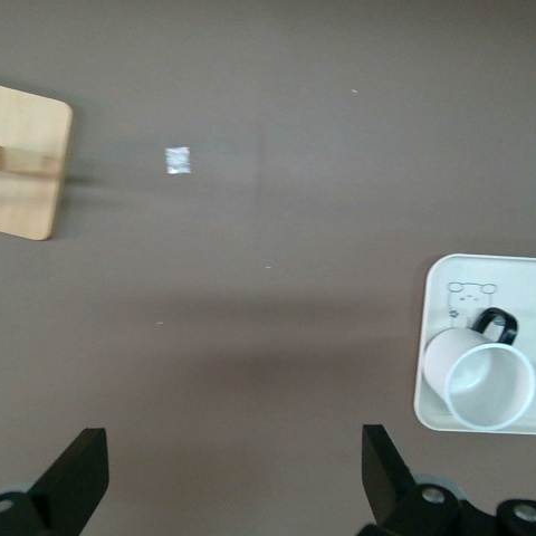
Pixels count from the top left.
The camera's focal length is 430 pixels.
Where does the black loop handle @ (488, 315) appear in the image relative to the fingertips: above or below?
above
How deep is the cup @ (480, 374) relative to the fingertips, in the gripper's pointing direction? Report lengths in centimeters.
34.6 cm
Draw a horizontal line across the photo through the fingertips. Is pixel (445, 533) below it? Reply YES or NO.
YES
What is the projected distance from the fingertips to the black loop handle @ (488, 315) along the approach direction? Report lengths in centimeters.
33.0 cm
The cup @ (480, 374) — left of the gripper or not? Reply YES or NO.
NO
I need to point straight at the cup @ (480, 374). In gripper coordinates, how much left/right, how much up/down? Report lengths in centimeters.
right 26.9 cm, down 9.1 cm
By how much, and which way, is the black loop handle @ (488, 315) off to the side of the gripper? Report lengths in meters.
right 0.267 m
